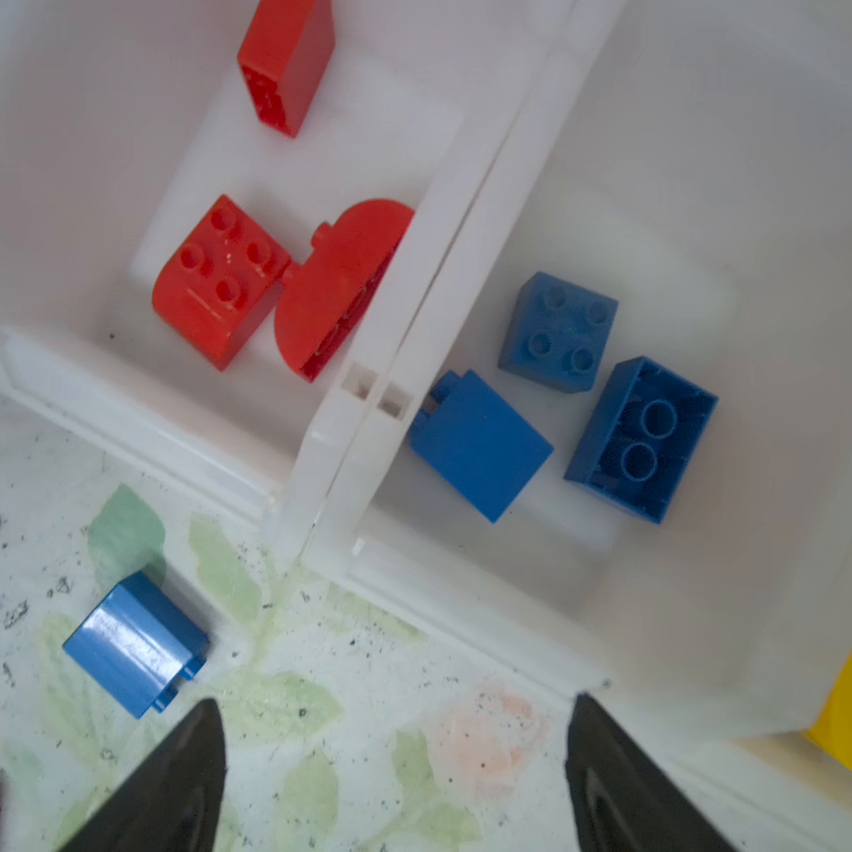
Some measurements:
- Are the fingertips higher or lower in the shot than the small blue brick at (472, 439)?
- Lower.
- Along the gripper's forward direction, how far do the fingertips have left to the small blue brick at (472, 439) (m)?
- 0.081 m.
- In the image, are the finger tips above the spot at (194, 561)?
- No.
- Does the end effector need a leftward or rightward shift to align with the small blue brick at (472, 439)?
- Right.
